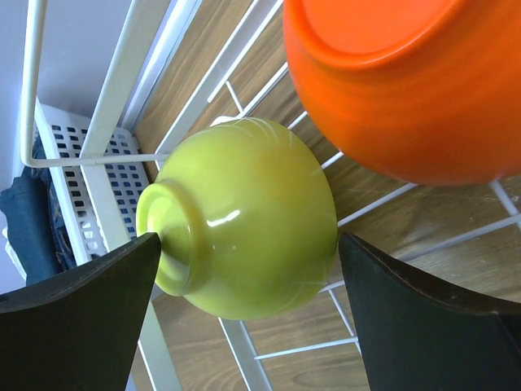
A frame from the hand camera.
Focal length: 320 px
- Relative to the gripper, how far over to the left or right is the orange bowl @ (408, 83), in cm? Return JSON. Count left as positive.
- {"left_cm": -4}
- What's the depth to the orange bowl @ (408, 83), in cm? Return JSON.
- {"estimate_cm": 8}
